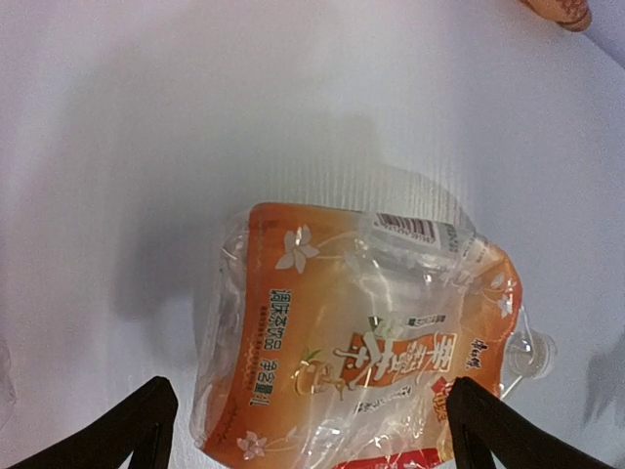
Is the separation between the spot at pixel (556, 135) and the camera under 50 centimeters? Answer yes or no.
yes

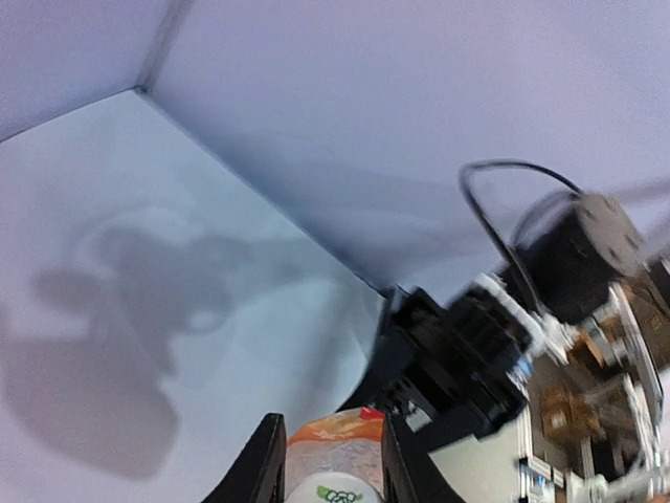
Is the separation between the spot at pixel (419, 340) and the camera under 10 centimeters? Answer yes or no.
no

